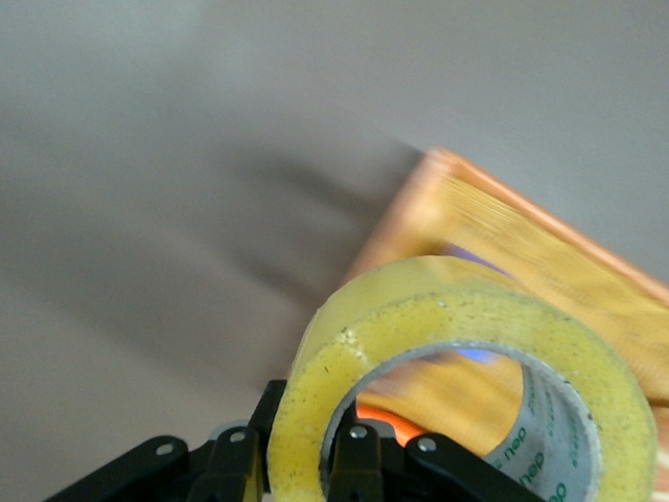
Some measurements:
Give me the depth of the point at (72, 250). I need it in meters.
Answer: 0.406 meters from the camera.
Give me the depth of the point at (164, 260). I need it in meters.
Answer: 0.395 meters from the camera.
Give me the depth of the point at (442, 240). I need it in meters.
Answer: 0.350 meters from the camera.
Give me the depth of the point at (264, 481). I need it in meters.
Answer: 0.123 meters from the camera.
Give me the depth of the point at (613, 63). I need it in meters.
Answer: 0.321 meters from the camera.
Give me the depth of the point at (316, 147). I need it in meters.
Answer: 0.361 meters from the camera.
